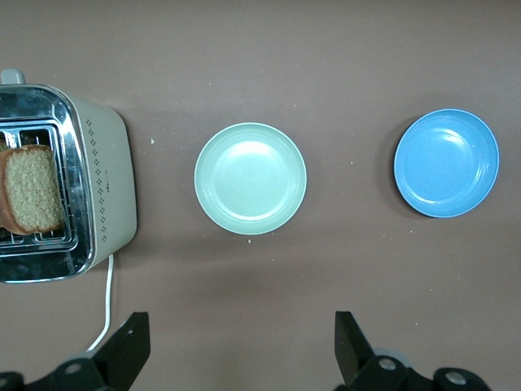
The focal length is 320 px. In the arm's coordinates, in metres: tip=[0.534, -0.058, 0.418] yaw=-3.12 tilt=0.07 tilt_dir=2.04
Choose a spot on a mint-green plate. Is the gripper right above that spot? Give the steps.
Mint-green plate: pixel (250, 167)
Going straight down, the gripper lands at: (251, 199)
Error right in the picture ≈ 0.000 m
Error up in the picture ≈ 0.058 m
Picture right, in the arm's axes = (cos(yaw), sin(yaw)) = (cos(-3.12), sin(-3.12)) = (-1.000, -0.022)
Picture up, in the arm's axes = (-sin(yaw), cos(yaw)) = (0.022, -1.000)
Move = error right × picture right + error up × picture up = 0.000 × (-1.000, -0.022) + 0.058 × (0.022, -1.000) = (0.001, -0.058) m
New position = tip + move = (0.534, -0.058) + (0.001, -0.058) = (0.535, -0.116) m
Length of the move = √(0.001² + (-0.058)²) = 0.058 m
Lined up (within 0.02 m)? 0.058 ≥ 0.02, so no
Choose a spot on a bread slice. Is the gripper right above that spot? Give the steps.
Bread slice: pixel (31, 209)
Going straight down, the gripper lands at: (251, 199)
Error right in the picture ≈ -0.259 m
Error up in the picture ≈ 0.025 m (as if seen from straight overhead; perspective puts the point's pixel below the landing spot)
Picture right, in the arm's axes = (cos(yaw), sin(yaw)) = (cos(-3.12), sin(-3.12)) = (-1.000, -0.022)
Picture up, in the arm's axes = (-sin(yaw), cos(yaw)) = (0.022, -1.000)
Move = error right × picture right + error up × picture up = -0.259 × (-1.000, -0.022) + 0.025 × (0.022, -1.000) = (0.260, -0.019) m
New position = tip + move = (0.534, -0.058) + (0.260, -0.019) = (0.794, -0.077) m
Length of the move = √(0.260² + (-0.019)²) = 0.261 m
Lined up (within 0.02 m)? 0.261 ≥ 0.02, so no
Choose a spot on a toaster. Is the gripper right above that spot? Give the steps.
Toaster: pixel (84, 132)
Going straight down, the gripper lands at: (251, 199)
Error right in the picture ≈ -0.210 m
Error up in the picture ≈ 0.117 m
Picture right, in the arm's axes = (cos(yaw), sin(yaw)) = (cos(-3.12), sin(-3.12)) = (-1.000, -0.022)
Picture up, in the arm's axes = (-sin(yaw), cos(yaw)) = (0.022, -1.000)
Move = error right × picture right + error up × picture up = -0.210 × (-1.000, -0.022) + 0.117 × (0.022, -1.000) = (0.213, -0.112) m
New position = tip + move = (0.534, -0.058) + (0.213, -0.112) = (0.747, -0.170) m
Length of the move = √(0.213² + (-0.112)²) = 0.241 m
Lined up (within 0.02 m)? 0.241 ≥ 0.02, so no
